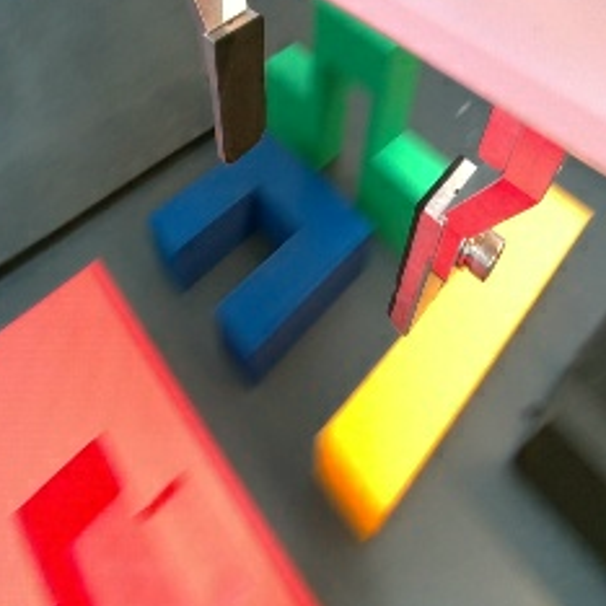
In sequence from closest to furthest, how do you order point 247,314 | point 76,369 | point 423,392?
point 76,369
point 423,392
point 247,314

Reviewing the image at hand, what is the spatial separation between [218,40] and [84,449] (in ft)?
0.416

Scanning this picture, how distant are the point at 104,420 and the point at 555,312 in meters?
0.269

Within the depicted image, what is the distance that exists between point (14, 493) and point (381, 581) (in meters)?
0.159

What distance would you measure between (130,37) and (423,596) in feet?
1.048

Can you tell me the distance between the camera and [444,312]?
21.7 centimetres

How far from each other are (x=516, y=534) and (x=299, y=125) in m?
0.238

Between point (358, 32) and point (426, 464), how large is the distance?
183 mm

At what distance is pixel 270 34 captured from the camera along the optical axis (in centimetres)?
35.0

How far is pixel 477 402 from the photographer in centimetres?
23.6

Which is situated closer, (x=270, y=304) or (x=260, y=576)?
(x=260, y=576)

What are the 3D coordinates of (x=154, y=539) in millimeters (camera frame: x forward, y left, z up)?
(187, 69, -83)

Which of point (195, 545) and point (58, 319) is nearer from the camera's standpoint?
point (195, 545)

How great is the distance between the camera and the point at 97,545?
18.4 cm

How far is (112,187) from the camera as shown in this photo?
0.284 metres

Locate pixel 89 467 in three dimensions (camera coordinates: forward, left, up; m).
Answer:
(0.167, 0.090, -0.052)

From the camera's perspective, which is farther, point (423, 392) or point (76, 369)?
point (423, 392)

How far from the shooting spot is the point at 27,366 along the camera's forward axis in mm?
171

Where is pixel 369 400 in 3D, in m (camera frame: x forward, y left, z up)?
(0.192, -0.031, -0.034)

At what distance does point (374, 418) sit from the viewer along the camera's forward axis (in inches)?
7.41

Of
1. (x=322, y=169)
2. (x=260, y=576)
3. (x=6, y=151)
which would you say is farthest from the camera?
(x=322, y=169)

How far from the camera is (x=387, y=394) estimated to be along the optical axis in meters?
0.194

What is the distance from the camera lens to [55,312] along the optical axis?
0.184m
